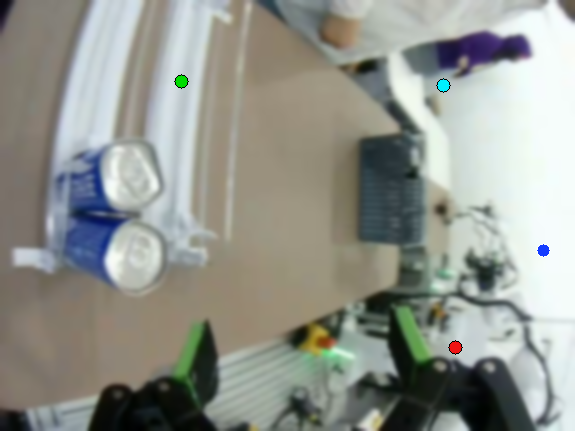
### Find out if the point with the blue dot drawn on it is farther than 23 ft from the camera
No

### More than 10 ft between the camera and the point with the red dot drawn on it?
No

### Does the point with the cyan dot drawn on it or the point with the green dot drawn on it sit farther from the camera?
The point with the cyan dot drawn on it

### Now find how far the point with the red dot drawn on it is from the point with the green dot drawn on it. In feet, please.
9.0 ft

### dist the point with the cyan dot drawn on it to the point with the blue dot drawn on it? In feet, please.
8.4 ft

